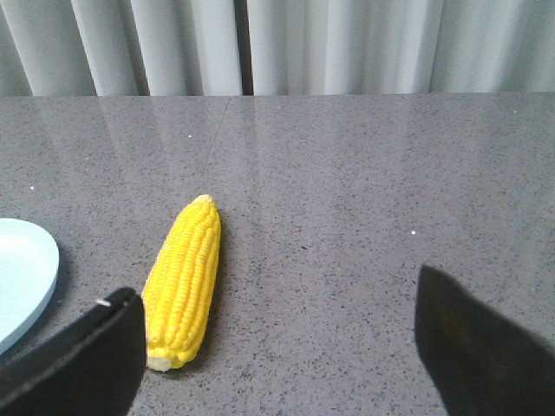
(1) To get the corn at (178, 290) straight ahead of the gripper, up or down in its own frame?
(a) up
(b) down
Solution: b
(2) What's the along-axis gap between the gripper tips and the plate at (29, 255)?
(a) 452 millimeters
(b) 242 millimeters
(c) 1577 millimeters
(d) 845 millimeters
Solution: b
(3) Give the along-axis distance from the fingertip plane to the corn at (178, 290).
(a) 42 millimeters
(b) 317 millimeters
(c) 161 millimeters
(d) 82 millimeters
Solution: c
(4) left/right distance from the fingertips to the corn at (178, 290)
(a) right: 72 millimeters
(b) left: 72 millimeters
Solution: b
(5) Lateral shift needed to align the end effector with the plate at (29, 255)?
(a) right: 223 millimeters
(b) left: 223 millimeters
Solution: b
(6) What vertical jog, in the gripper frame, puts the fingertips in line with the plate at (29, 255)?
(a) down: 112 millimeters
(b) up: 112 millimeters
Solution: a
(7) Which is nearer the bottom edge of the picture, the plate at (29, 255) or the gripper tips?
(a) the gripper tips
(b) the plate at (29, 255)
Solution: a
